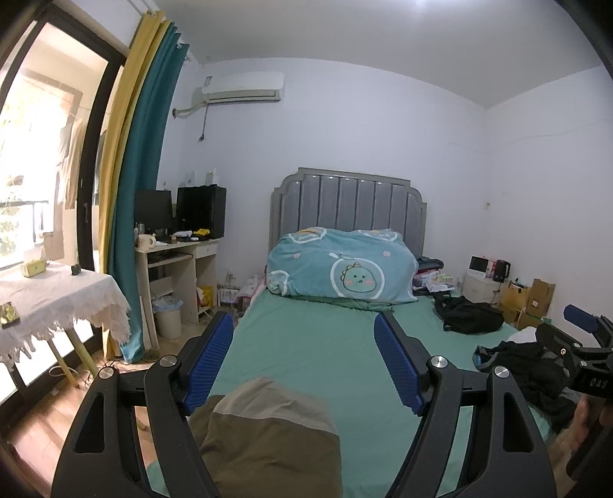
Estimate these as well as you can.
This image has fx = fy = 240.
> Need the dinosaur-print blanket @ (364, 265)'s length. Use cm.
Maybe 100.8 centimeters.
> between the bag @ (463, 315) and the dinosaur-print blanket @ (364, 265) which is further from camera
The dinosaur-print blanket is further away.
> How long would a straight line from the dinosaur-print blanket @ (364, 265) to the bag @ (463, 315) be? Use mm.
My estimate is 636 millimeters.
